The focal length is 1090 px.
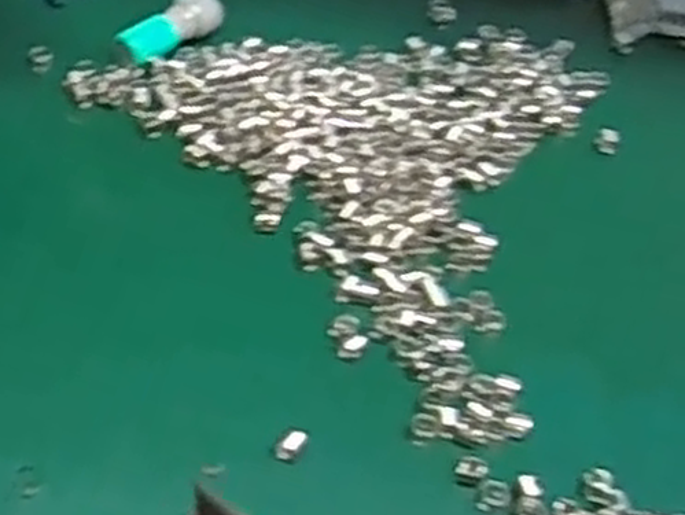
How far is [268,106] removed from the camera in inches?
22.56

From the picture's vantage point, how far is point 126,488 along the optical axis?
42.0 cm

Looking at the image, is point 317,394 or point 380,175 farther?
point 380,175

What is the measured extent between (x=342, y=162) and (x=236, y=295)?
0.301 feet

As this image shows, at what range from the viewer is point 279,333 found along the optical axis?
1.581 feet

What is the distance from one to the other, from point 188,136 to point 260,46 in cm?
8.4

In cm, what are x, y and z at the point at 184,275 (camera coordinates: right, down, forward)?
(-7.2, 0.8, 49.9)

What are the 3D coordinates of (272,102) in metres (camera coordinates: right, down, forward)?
(-0.038, -0.083, 0.578)

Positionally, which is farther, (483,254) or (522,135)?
(522,135)

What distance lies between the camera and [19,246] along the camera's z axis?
1.621 ft

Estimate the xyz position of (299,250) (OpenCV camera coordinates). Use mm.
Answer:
(-20, -3, 509)

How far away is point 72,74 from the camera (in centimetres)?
57.1

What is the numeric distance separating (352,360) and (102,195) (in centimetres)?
14.9

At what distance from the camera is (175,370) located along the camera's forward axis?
0.464m

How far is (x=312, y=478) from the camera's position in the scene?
43.3 cm

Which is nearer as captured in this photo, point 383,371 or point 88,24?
point 383,371

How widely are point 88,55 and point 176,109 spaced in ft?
0.225

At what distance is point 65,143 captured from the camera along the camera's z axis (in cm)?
54.1

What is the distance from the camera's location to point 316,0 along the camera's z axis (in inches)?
25.87

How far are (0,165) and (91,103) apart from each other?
0.063 m

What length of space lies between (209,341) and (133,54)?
190mm

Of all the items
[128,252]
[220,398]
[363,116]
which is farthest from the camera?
[363,116]

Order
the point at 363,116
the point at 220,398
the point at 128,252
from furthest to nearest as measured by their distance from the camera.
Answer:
the point at 363,116
the point at 128,252
the point at 220,398
